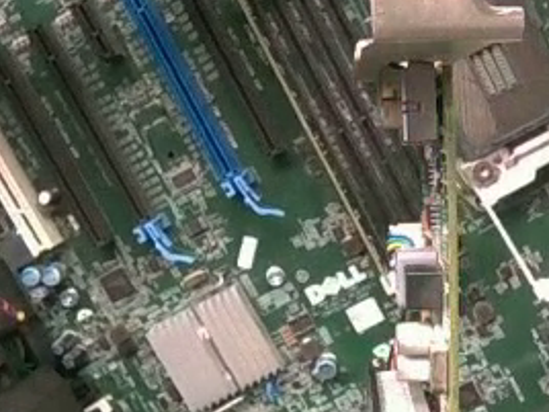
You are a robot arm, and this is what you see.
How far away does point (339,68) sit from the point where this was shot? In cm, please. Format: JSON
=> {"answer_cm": 33.0}
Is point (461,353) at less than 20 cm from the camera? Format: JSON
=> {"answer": false}
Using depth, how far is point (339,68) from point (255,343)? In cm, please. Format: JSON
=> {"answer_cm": 11.9}
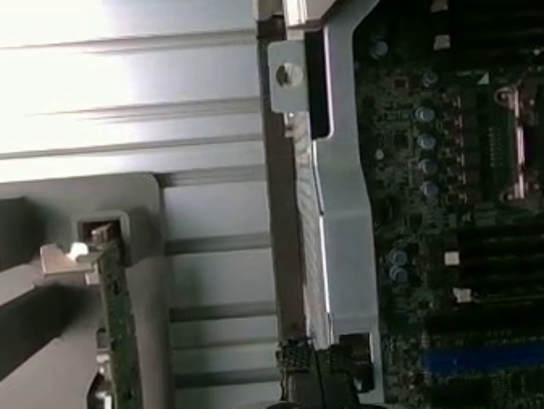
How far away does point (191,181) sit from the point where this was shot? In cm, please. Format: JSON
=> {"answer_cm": 37.1}
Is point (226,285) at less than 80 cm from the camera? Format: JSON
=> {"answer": true}
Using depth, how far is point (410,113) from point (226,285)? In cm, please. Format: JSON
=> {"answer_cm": 14.4}
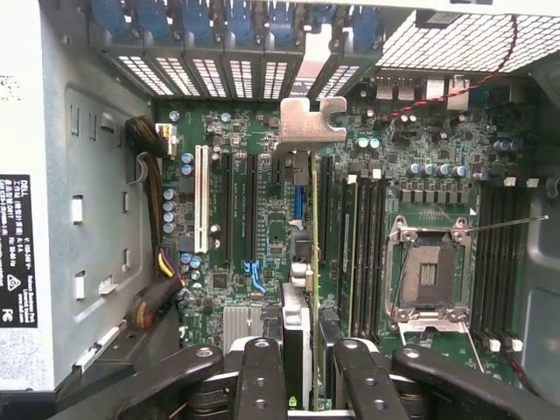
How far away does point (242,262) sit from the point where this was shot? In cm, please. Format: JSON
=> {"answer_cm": 29.3}
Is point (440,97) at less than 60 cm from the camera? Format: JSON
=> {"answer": true}
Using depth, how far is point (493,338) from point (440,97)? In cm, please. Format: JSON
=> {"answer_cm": 21.3}
